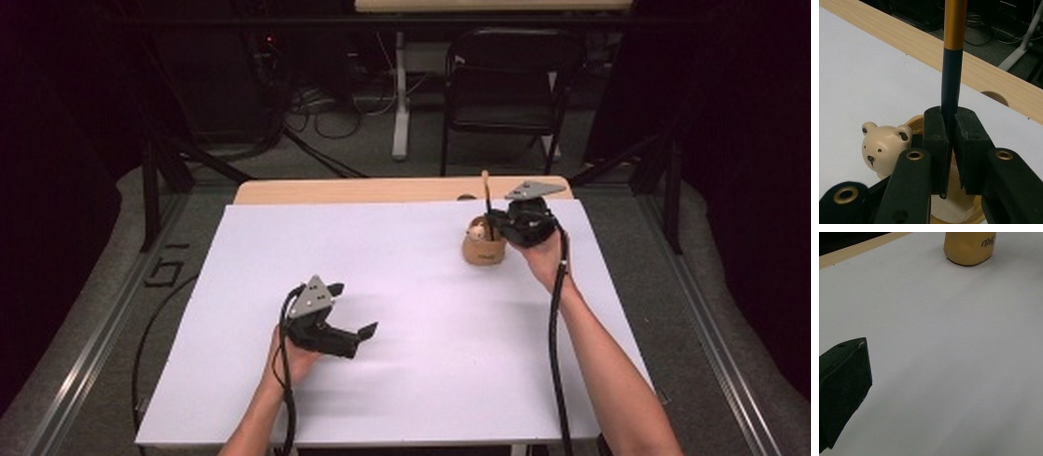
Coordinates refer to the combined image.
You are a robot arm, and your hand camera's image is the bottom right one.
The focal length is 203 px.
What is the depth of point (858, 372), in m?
0.08
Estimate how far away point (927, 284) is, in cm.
27.8
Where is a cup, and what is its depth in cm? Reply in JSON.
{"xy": [969, 248], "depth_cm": 29.2}
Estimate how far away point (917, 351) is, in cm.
19.6
